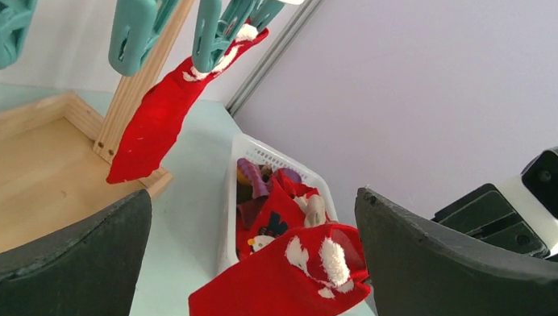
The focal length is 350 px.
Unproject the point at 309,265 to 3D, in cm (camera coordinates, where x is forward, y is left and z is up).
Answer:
(23.9, -2.0, -7.4)

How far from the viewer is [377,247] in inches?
4.89

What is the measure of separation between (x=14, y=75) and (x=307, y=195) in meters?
0.579

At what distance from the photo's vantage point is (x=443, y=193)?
76.2 cm

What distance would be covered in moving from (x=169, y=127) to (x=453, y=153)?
2.040 ft

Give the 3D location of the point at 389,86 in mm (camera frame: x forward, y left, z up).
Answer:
(805, -249, 163)

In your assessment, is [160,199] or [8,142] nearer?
[8,142]

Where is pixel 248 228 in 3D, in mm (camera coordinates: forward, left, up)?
(579, 52, -118)

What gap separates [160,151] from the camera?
35.7 centimetres

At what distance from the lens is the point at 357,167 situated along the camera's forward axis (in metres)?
0.860

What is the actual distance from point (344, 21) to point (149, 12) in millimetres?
803

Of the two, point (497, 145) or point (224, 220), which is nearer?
point (224, 220)

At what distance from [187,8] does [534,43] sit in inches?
24.59

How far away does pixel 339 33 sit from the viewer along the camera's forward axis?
0.860 metres

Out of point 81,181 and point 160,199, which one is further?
point 160,199

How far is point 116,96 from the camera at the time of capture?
52.5 centimetres

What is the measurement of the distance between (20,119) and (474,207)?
1.930 feet

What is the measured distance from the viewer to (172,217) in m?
0.604

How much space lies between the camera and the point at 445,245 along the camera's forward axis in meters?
0.088

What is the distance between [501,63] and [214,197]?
62.1 centimetres

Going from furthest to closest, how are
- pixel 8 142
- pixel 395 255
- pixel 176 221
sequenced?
1. pixel 176 221
2. pixel 8 142
3. pixel 395 255

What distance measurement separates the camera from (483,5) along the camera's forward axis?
0.696 metres

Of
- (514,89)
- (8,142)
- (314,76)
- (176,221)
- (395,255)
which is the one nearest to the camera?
(395,255)
